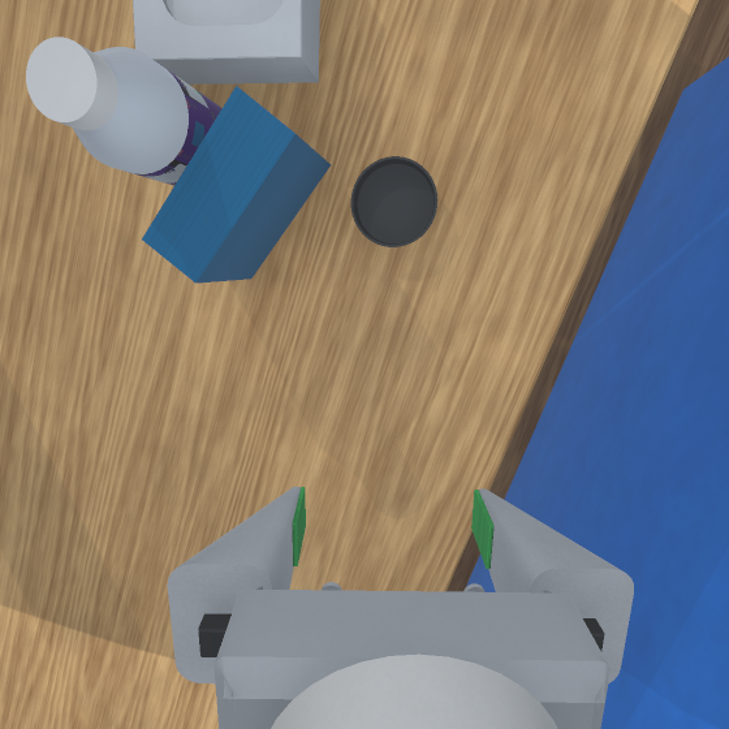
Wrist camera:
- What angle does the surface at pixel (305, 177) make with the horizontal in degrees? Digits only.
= 90
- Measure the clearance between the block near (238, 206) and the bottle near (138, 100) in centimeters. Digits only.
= 0.7
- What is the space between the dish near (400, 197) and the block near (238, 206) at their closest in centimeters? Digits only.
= 2.1
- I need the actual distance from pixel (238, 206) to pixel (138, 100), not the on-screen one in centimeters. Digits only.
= 5.7
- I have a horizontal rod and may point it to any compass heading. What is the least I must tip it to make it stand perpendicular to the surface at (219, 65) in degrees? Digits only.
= 0
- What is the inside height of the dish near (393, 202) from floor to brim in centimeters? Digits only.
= 0.9
